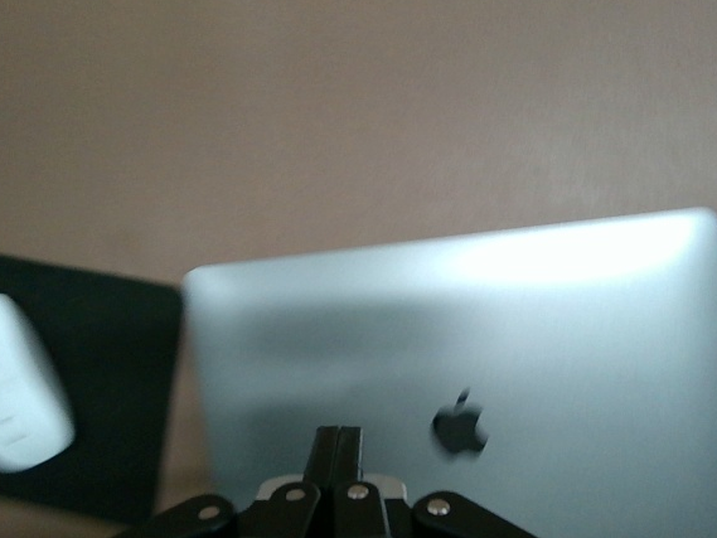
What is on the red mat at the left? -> The mat is black, with a white object on it.
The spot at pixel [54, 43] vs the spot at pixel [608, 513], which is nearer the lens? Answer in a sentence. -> The spot at pixel [54, 43] and the spot at pixel [608, 513] differ in depth, and the closer of them is the spot at pixel [608, 513].
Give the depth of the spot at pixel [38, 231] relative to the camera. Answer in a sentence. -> In this image, the depth of the spot at pixel [38, 231] is roughly 319 millimetres.
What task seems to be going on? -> No clear task is visible; the closed gripper is just held over a desk.
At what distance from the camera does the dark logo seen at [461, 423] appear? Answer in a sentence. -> The depth at the dark logo seen at [461, 423] is 279 millimetres.
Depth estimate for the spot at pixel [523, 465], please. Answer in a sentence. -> From the viewpoint of this photo, the spot at pixel [523, 465] is 274 millimetres away.
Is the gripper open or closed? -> It looks closed.
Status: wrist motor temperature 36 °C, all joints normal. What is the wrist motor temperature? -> 36 °C
